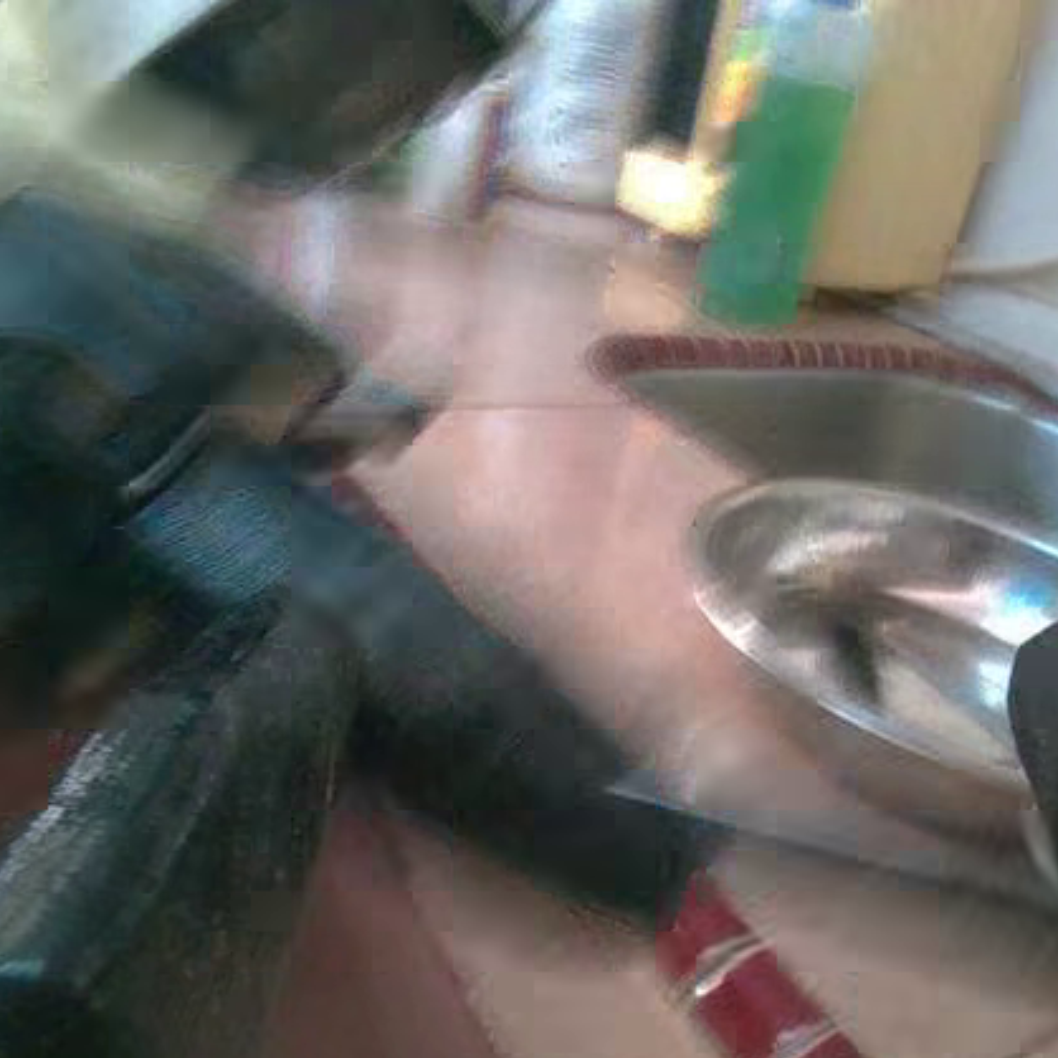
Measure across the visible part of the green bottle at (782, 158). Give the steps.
Actual size: about 5.6 cm
Edge pixels: (736, 145), (833, 172)
Size in the image = sqrt((833 - 736)^2 + (172 - 145)^2) = 101 px
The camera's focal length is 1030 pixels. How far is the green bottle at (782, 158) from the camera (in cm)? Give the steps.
Distance from the camera = focal length * actual size / size in the image = 1030 * 5.6 / 101 = 57.1 cm
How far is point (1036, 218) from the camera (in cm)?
70.3
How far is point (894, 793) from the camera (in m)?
0.221
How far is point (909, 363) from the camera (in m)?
0.646
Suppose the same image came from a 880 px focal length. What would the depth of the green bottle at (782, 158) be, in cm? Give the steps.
Distance from the camera = focal length * actual size / size in the image = 880 * 5.6 / 101 = 48.8 cm
